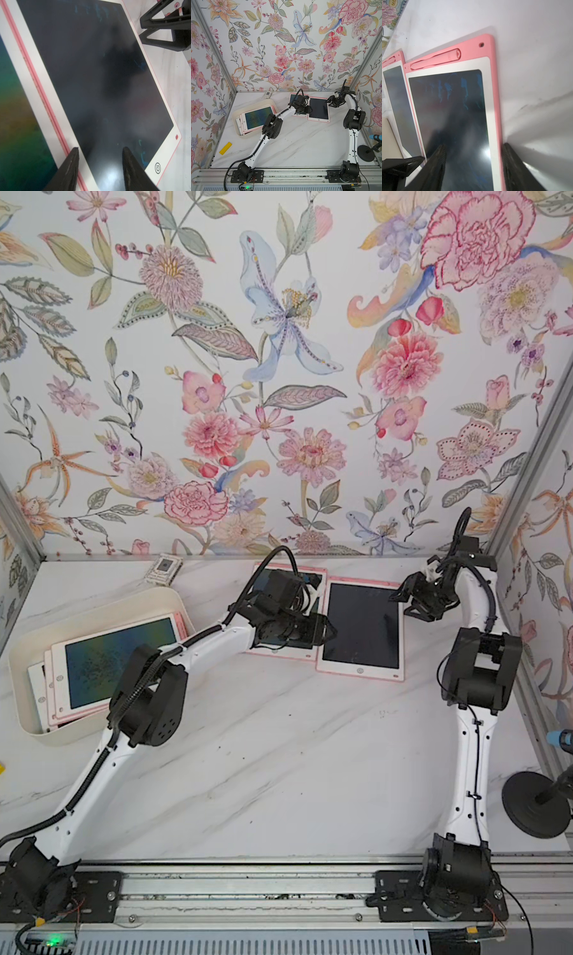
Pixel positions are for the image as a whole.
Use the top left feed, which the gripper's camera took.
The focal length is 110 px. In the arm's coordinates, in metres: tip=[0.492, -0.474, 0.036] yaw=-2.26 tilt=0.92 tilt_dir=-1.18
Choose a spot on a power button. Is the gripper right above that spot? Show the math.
Power button: at (157, 168)
Where the gripper would land: (93, 150)
Offset right in the picture ~ 0.109 m
Offset up in the picture ~ -0.031 m
Picture right, in the arm's axes = (cos(yaw), sin(yaw)) = (cos(-2.26), sin(-2.26)) = (-0.636, -0.772)
Picture up, in the arm's axes = (-sin(yaw), cos(yaw)) = (0.772, -0.636)
Move = offset right * picture right + offset up * picture up = 0.109 * (-0.636, -0.772) + (-0.031) * (0.772, -0.636) = (-0.093, -0.064) m
Target = tip + move = (0.492, -0.474) + (-0.093, -0.064) = (0.399, -0.538) m
Distance to move = sqrt((-0.093)**2 + (-0.064)**2) = 0.113 m
Lined up (within 0.02 m)? 0.113 >= 0.02, so no
